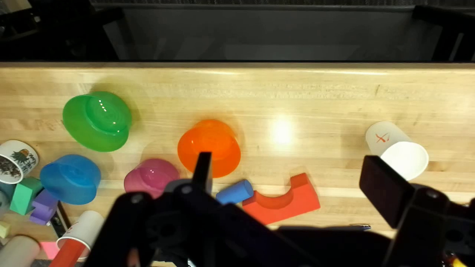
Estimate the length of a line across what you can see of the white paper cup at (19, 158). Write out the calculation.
Real size ≈ 8.6 cm
Endpoints: (19, 141), (19, 182)
Size in the image = 182 - 141 = 41 px
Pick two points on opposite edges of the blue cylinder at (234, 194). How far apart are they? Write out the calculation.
Real size ≈ 3.8 cm
Endpoints: (230, 185), (238, 202)
Size in the image = √((238 - 230)² + (202 - 185)²) = 19 px
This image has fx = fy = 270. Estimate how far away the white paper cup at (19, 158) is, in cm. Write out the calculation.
Depth = focal length × real size / size in the image = 270 × 8.6 / 41 = 56.6 cm
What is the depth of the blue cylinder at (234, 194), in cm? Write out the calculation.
Depth = focal length × real size / size in the image = 270 × 3.8 / 19 = 54.0 cm
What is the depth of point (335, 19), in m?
1.306
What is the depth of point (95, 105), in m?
0.514
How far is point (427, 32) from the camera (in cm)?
131.2
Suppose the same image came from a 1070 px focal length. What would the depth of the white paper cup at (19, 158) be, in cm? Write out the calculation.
Depth = focal length × real size / size in the image = 1070 × 8.6 / 41 = 224.4 cm
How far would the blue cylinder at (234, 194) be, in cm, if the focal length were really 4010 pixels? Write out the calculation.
Depth = focal length × real size / size in the image = 4010 × 3.8 / 19 = 802.0 cm
